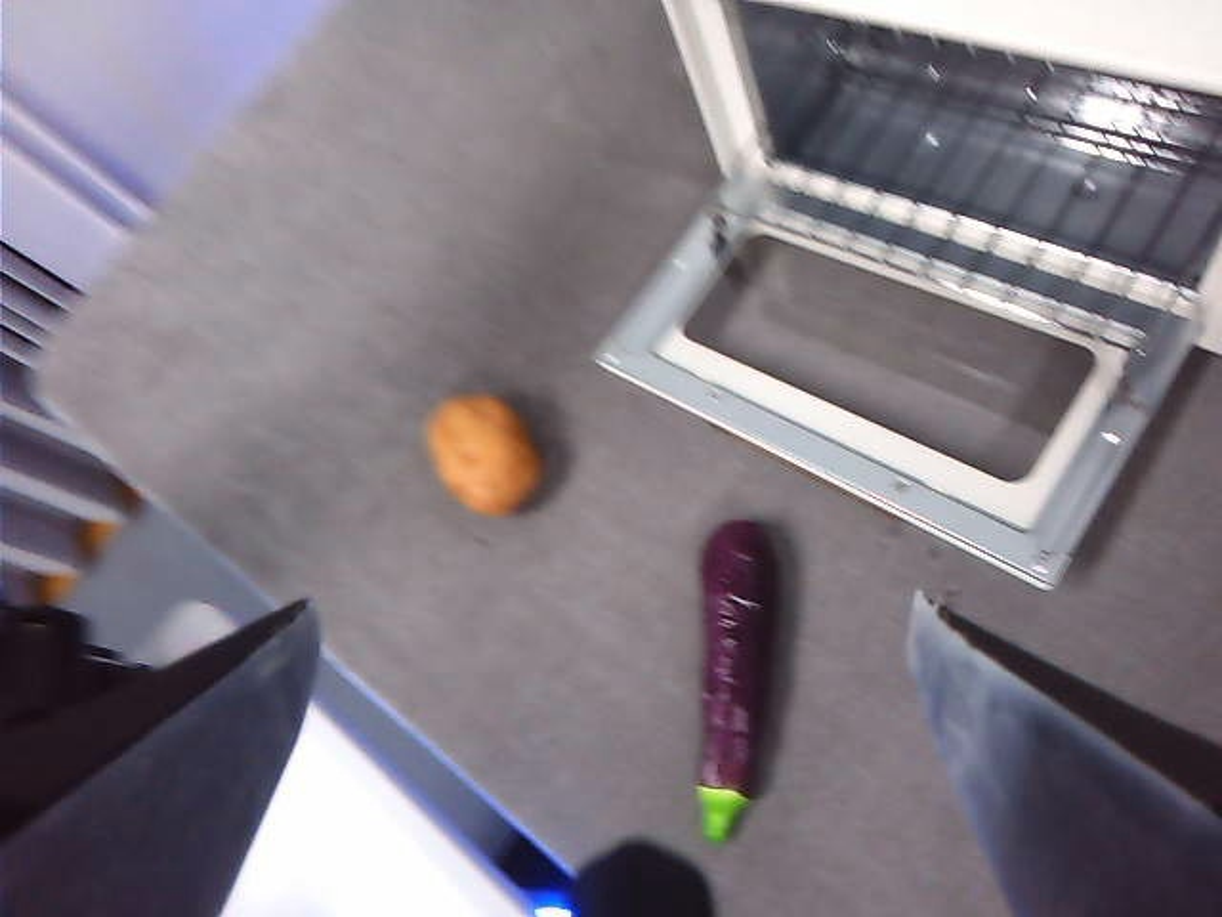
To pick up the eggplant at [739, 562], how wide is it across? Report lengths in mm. roughly 36mm
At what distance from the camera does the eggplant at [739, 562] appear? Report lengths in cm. 47.5cm, roughly.
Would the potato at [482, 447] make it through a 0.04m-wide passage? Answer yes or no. no
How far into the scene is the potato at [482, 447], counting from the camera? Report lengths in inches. Approximately 21.1in.
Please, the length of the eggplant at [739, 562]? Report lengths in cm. around 16.0cm
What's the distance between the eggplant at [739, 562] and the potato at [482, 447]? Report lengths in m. About 0.176m apart.
